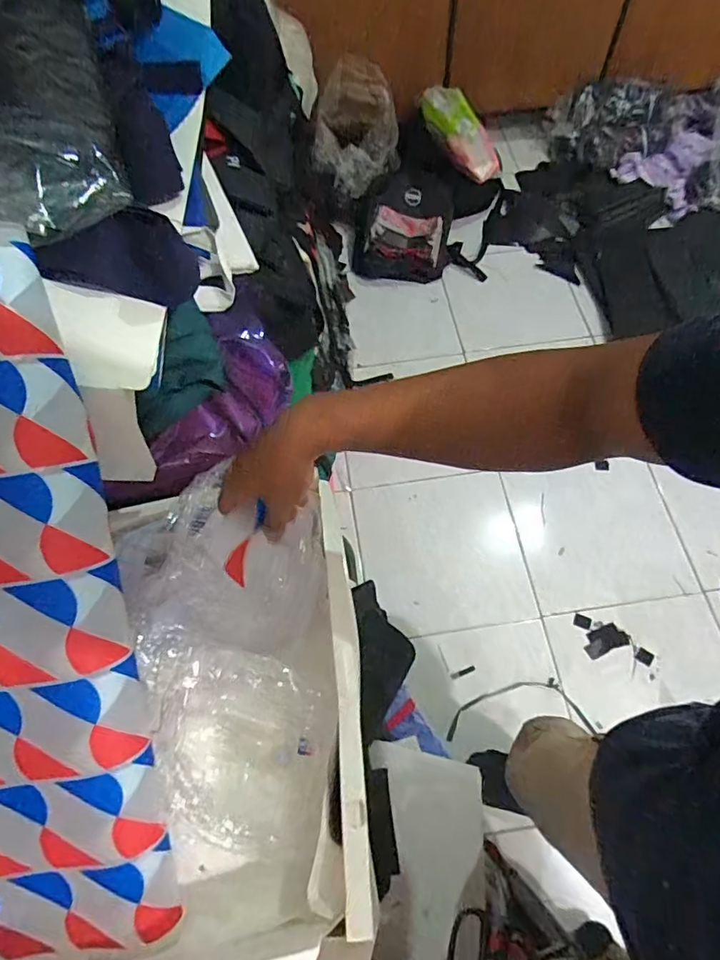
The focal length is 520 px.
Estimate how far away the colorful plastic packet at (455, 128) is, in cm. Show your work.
Edge pixels: (429, 87), (491, 179)
Physical size ≈ 34.3 cm
Size in pixels = √((491 - 429)² + (179 - 87)²) = 111 px
Distance from the camera = focal length · physical size / size in pixels = 520 · 34.3 / 111 = 160.7 cm
